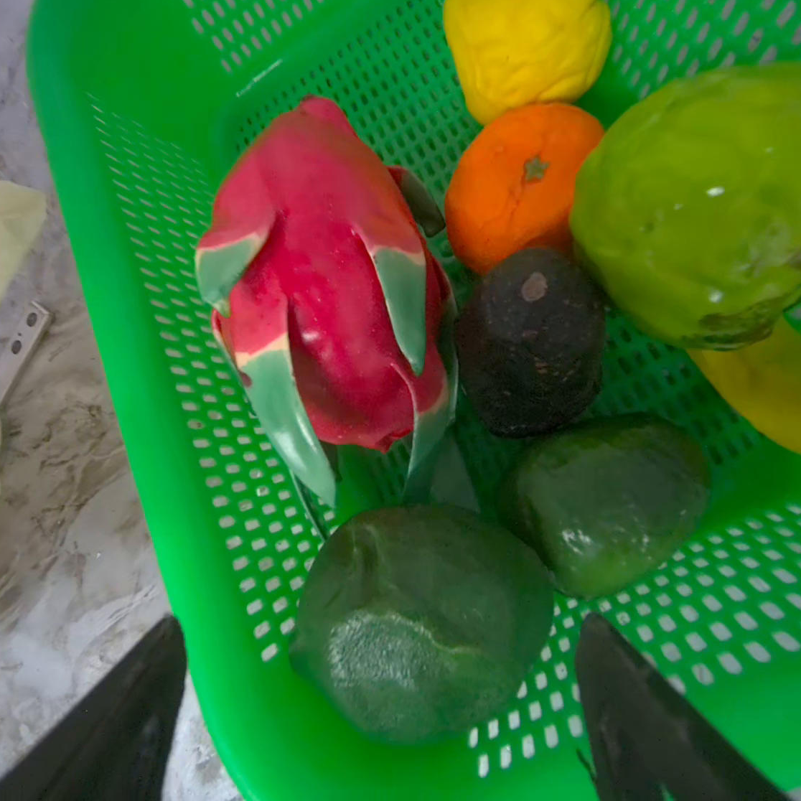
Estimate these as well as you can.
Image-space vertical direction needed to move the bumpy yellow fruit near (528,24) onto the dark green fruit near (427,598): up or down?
down
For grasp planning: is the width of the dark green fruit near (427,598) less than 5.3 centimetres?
nope
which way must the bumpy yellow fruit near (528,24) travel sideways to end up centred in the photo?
left
